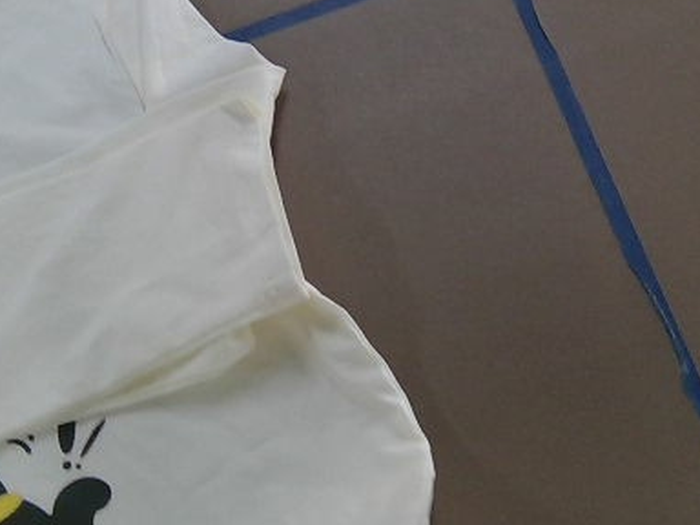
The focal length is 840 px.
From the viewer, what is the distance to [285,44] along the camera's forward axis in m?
0.473

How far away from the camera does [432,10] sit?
0.471 meters

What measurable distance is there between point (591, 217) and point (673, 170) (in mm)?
47

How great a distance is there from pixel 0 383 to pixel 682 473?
324 mm

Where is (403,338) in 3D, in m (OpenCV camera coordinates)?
(0.026, 0.037, 0.414)

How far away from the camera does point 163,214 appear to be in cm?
43.3

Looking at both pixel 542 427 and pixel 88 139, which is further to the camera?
pixel 88 139

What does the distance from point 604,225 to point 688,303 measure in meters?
0.053

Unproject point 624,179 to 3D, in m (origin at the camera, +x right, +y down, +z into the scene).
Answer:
(0.135, -0.040, 0.432)

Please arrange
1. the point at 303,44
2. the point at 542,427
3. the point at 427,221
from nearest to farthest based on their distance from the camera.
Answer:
1. the point at 542,427
2. the point at 427,221
3. the point at 303,44

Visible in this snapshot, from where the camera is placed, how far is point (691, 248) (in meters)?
0.419

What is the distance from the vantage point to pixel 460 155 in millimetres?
443

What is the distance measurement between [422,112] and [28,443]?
261 mm

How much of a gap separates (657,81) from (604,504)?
0.702 feet

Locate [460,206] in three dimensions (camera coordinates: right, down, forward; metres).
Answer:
(0.055, -0.028, 0.434)

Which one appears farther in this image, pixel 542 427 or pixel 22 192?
pixel 22 192

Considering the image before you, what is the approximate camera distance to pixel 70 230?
434mm

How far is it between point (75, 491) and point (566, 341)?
9.57 inches

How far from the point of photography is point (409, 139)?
44.8cm

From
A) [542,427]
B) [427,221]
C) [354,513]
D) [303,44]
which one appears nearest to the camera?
[354,513]

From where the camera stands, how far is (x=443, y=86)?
1.497ft

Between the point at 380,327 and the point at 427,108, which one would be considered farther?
the point at 427,108

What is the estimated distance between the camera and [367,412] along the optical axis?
0.381 m
